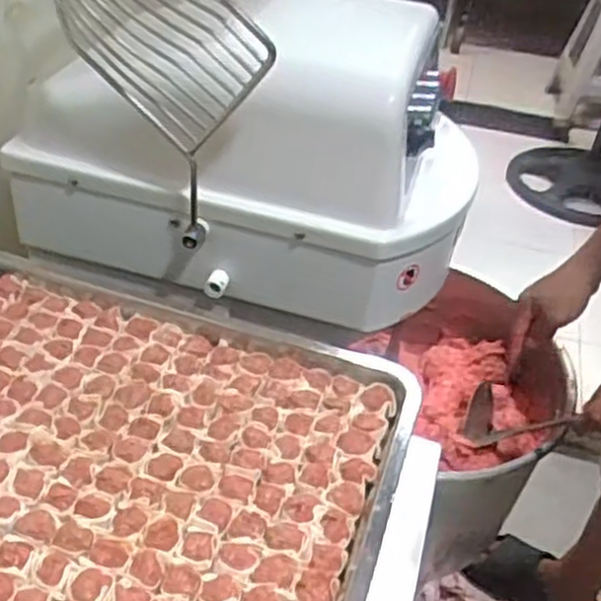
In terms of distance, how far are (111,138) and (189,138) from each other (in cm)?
10.9

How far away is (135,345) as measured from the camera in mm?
689

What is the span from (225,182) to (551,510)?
51.49 inches

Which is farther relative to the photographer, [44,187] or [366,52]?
[366,52]

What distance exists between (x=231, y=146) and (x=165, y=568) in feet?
1.413

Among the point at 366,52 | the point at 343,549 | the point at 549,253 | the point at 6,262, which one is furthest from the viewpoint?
the point at 549,253

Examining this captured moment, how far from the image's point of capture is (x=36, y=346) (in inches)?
26.50

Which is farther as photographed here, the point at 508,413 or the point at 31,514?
the point at 508,413

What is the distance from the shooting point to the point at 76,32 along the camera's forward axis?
73.6cm

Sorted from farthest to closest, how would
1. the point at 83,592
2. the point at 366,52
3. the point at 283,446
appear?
the point at 366,52
the point at 283,446
the point at 83,592

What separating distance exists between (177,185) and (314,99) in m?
0.182

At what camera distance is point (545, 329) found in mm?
1013

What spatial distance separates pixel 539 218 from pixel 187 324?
6.102 ft

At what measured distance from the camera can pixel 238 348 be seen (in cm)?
70.4

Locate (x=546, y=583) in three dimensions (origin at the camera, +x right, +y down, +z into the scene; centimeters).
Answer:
(47.2, 54.5, 142.0)

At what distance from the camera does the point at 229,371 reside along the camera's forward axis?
0.674m

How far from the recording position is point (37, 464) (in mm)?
569

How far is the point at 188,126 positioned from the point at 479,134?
220.0cm

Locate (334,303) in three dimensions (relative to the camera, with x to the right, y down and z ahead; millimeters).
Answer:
(37, 5, 855)

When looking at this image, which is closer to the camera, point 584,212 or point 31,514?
point 31,514

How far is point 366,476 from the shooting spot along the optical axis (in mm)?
598

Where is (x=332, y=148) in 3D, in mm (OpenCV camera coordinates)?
(30, -147, 761)

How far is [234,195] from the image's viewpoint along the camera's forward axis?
2.636 feet
